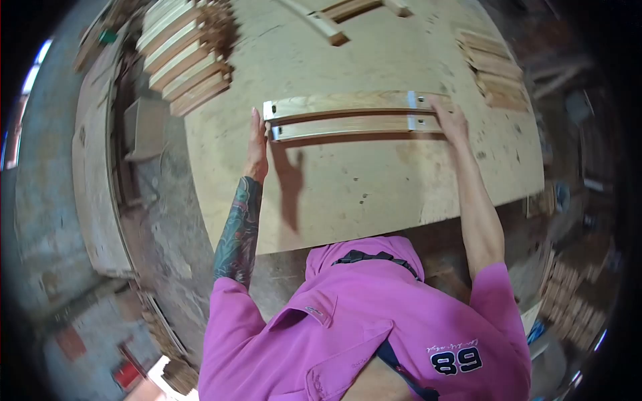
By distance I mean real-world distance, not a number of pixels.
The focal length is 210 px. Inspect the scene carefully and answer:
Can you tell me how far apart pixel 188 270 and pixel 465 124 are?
238.1 centimetres

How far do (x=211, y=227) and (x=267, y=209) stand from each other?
0.210 metres

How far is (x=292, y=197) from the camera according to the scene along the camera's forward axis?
53.4 cm

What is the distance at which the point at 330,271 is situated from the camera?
409 mm

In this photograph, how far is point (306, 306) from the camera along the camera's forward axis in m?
0.253

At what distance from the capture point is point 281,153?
0.514 meters

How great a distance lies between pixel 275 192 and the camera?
0.536 metres

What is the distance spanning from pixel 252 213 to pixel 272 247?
0.214 meters

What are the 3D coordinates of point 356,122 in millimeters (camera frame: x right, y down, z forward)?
(96, -207, 441)

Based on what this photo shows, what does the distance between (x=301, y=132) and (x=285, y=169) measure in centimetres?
11.0

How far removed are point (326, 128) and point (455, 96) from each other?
1.321ft

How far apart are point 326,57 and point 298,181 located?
36.4 cm

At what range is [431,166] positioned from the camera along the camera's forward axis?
18.61 inches

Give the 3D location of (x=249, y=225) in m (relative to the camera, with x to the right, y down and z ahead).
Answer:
(-0.123, 0.027, 0.372)

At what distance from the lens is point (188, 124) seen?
53.8 centimetres

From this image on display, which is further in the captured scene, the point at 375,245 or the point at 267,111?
the point at 375,245

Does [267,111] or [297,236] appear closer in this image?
[267,111]

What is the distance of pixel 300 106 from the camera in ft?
1.350

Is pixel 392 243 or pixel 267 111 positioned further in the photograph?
pixel 392 243

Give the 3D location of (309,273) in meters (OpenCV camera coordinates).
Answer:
(-0.016, 0.164, 0.525)

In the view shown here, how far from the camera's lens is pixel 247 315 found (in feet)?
0.868
